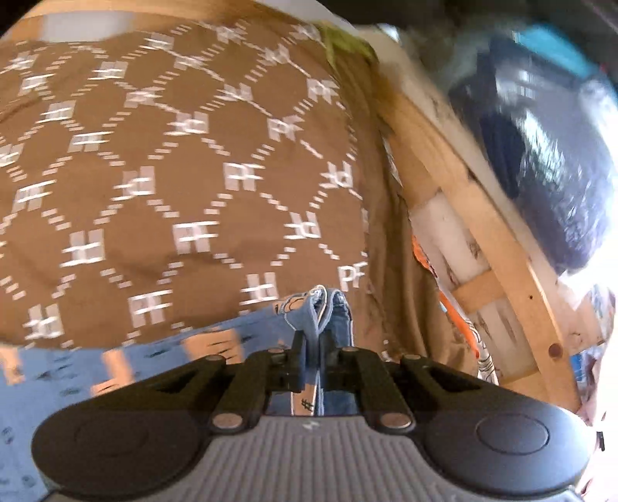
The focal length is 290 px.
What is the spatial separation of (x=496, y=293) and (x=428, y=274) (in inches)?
5.82

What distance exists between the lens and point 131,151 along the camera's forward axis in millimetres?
205

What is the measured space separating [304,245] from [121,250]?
0.171 metres

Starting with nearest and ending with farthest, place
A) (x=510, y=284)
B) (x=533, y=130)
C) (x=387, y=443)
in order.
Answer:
(x=387, y=443)
(x=533, y=130)
(x=510, y=284)

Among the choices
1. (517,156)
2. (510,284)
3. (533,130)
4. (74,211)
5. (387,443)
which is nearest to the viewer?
(387,443)

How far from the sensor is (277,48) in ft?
0.903

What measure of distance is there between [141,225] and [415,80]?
1.564ft

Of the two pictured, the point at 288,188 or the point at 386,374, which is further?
the point at 288,188

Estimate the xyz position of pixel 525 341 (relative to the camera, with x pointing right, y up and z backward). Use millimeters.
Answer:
(352, -124, -362)

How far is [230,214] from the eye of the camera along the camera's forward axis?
0.801ft

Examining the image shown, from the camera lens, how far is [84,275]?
0.178m

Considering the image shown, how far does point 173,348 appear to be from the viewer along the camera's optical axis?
20.3 cm

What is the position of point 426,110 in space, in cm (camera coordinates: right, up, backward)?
(19.3, 26.1, -40.2)

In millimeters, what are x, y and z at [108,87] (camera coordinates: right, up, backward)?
(-223, 194, -205)

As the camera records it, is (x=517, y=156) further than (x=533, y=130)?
Yes

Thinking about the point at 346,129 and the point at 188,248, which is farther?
the point at 346,129

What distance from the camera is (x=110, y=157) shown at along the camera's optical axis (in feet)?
0.641

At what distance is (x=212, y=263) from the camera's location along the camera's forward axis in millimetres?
237

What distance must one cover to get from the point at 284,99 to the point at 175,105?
0.119 meters

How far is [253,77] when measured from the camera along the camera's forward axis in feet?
0.892

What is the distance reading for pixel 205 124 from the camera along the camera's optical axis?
236 mm

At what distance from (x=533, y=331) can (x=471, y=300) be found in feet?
0.385

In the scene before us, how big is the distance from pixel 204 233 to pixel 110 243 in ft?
0.277
